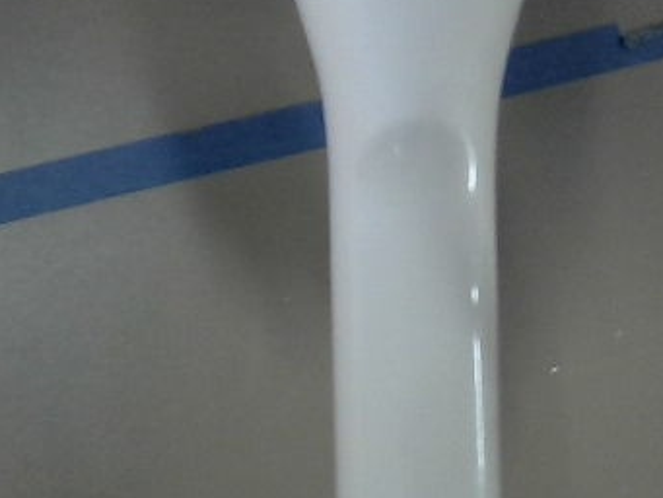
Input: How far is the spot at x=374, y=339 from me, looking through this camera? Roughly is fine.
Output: The camera is 13 cm from the spot at x=374, y=339.
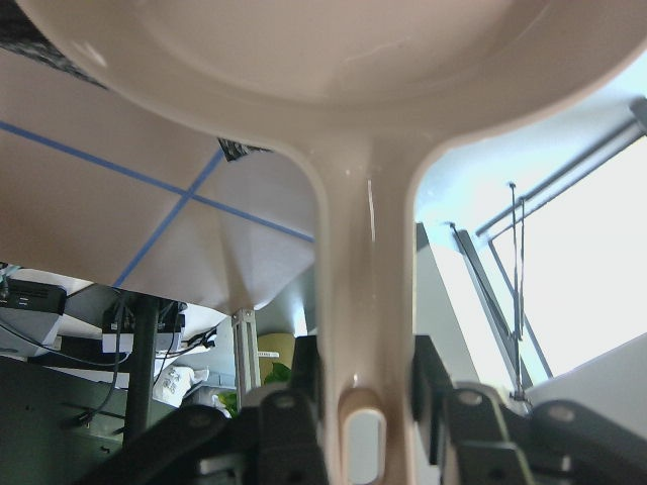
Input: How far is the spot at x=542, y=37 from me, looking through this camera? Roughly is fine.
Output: The camera is 17 cm from the spot at x=542, y=37.
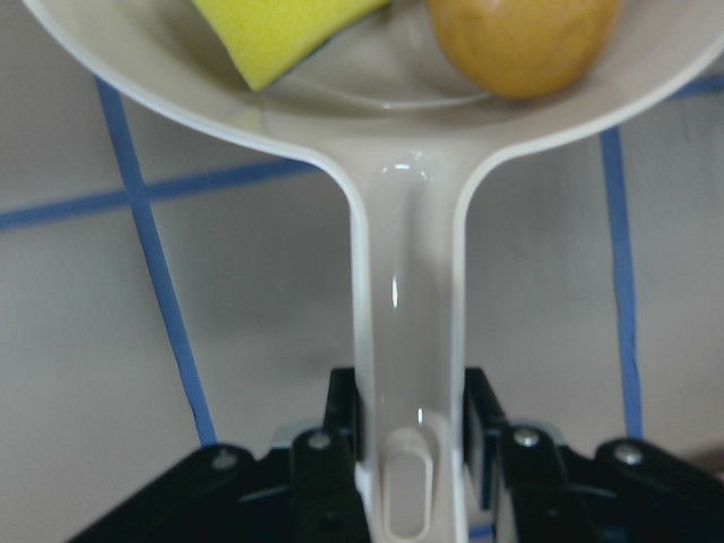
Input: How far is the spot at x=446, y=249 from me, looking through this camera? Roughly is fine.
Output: The camera is 14 cm from the spot at x=446, y=249.
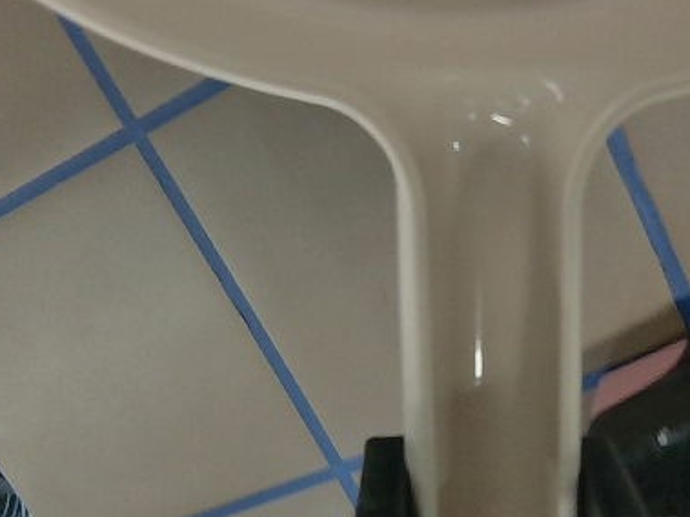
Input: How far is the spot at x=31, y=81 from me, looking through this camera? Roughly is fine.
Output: The camera is 51 cm from the spot at x=31, y=81.
